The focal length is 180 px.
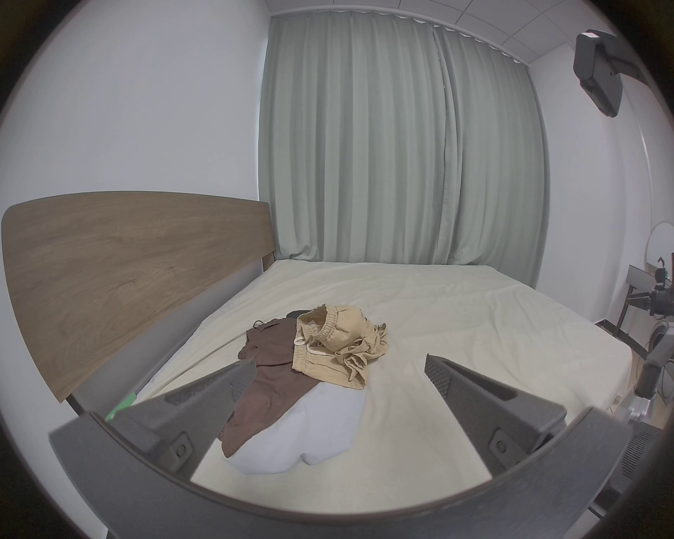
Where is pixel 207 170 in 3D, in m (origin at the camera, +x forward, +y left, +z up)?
(0.716, 0.641, 0.497)

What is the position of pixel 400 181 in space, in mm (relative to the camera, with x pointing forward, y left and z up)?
(1294, -499, 694)

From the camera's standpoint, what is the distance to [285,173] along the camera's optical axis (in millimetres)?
1253

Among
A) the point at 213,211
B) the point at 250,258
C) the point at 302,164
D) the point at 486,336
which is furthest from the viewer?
the point at 302,164

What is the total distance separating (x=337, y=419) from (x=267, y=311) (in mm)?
510

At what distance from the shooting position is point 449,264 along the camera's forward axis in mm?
1470

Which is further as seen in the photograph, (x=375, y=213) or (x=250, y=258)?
(x=375, y=213)

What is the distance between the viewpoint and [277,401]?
0.301 m

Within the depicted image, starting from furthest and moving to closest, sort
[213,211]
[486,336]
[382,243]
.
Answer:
1. [382,243]
2. [213,211]
3. [486,336]

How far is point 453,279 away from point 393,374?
93.1cm

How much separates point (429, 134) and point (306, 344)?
5.471 feet

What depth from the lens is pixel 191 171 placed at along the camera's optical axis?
611mm

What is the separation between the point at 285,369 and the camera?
0.384 metres

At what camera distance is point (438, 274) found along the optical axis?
1193 millimetres

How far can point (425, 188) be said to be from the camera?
4.243 ft

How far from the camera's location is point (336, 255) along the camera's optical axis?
4.997 feet

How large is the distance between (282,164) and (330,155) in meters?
0.364

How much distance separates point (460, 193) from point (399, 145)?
0.658 meters

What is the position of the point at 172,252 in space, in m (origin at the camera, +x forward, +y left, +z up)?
(0.480, 0.554, 0.057)

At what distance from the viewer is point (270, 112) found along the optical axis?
1086 millimetres

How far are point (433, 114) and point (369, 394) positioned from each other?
1.872 m

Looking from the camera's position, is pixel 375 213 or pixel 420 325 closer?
pixel 420 325

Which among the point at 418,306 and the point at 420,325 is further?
the point at 418,306
